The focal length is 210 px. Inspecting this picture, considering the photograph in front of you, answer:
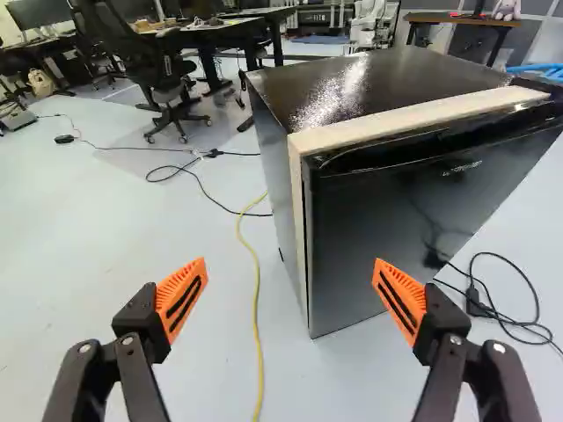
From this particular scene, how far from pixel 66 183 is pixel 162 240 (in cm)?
128.5

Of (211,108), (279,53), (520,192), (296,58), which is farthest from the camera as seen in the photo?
(296,58)

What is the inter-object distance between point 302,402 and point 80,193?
6.639 feet

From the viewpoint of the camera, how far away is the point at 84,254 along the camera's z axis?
1173mm

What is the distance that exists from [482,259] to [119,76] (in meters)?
5.660

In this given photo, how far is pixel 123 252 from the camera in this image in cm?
115.7

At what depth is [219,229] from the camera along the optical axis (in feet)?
3.981

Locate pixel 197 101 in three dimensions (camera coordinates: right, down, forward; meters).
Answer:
(-1.169, -1.497, 2.642)

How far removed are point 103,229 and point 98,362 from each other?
1607 millimetres

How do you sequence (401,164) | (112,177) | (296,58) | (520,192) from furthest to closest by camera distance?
(296,58) → (112,177) → (520,192) → (401,164)

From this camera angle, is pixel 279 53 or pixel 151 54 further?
pixel 279 53

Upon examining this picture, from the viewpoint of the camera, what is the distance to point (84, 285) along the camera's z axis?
103.9 centimetres

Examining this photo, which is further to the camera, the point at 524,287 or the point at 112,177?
the point at 112,177

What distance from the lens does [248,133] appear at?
6.621 ft

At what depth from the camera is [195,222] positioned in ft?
4.158

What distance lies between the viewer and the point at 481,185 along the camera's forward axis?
1.205 feet

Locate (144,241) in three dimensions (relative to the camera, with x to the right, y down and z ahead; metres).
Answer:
(-0.833, 0.125, 1.201)

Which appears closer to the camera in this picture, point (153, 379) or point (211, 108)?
point (153, 379)

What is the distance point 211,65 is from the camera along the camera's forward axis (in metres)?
2.877

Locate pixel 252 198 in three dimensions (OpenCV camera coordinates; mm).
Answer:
(-248, -140, 1375)

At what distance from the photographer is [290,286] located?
951mm

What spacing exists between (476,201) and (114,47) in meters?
2.238

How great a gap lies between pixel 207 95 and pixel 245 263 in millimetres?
2755
